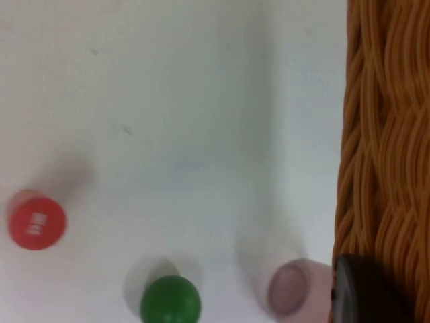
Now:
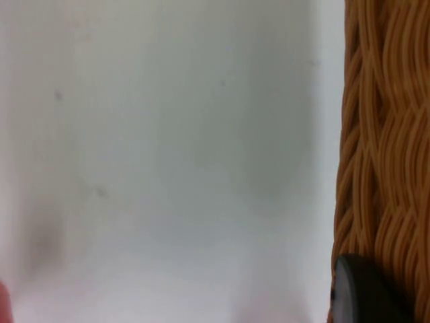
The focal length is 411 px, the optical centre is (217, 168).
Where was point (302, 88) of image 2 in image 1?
[295, 51]
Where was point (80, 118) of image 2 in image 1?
[108, 69]
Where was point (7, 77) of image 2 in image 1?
[50, 33]
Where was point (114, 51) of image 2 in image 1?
[134, 15]
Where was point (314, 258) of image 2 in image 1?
[309, 201]
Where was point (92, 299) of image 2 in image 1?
[121, 219]
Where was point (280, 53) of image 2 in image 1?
[274, 21]
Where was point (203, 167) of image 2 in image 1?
[210, 115]
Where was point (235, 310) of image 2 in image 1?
[241, 240]
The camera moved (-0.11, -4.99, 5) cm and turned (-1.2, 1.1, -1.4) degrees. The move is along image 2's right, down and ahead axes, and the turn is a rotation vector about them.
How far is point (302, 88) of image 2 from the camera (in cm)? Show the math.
Same point in image 1: (295, 51)
Lens distortion: small
Without the rotation = (295, 51) rotated by (1.2, -1.1, 1.4) degrees = (290, 44)
Disparity in y = 44 − 88 = -44 px
Pixels from centre = 44 − 168 = -124 px
Depth = (focal length × move down − pixels from centre × move ahead) ÷ disparity = (411 × (-4.99) − (-124) × 5) ÷ (-44) = (-2050.89 − (-620)) ÷ (-44) = -1430.89 ÷ (-44) = 32.5 cm
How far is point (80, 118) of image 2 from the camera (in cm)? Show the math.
Same point in image 1: (108, 69)
Lens distortion: small
Without the rotation = (108, 69) rotated by (1.2, -1.1, 1.4) degrees = (101, 57)
Disparity in y = 57 − 118 = -61 px
Pixels from centre = 57 − 168 = -111 px
Depth = (focal length × move down − pixels from centre × move ahead) ÷ disparity = (411 × (-4.99) − (-111) × 5) ÷ (-61) = (-2050.89 − (-555)) ÷ (-61) = -1495.89 ÷ (-61) = 24.5 cm
